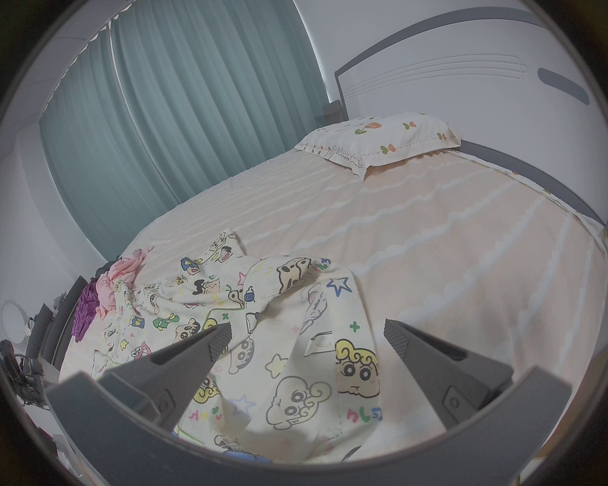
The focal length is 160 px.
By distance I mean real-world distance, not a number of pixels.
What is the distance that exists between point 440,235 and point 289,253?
8.25 inches

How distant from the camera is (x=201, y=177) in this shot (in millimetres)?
1283

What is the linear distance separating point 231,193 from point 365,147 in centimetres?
55.5

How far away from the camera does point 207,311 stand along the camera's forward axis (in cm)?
18.2

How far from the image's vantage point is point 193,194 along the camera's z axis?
1.348 m

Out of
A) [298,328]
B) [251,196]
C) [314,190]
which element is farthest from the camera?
[251,196]

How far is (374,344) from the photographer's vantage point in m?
0.117

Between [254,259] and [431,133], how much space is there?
573mm

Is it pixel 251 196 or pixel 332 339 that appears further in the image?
pixel 251 196

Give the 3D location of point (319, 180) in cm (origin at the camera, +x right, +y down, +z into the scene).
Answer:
(4.1, -16.9, 42.5)

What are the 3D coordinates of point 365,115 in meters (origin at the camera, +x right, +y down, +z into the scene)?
(0.353, -0.727, 0.755)

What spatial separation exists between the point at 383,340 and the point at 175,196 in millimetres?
1855

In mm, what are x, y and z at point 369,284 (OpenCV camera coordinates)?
(69, 43, 162)

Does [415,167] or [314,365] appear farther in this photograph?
[415,167]

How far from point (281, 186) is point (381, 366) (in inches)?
19.28

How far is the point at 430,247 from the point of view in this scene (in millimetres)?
165

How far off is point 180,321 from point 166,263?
0.277m

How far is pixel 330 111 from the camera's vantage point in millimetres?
1050

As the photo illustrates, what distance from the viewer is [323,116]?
1.153m

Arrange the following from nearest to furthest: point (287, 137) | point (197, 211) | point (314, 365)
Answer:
point (314, 365), point (197, 211), point (287, 137)

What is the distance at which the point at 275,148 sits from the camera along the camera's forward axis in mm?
1323

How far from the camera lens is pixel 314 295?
155 millimetres

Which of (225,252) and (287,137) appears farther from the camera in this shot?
(287,137)
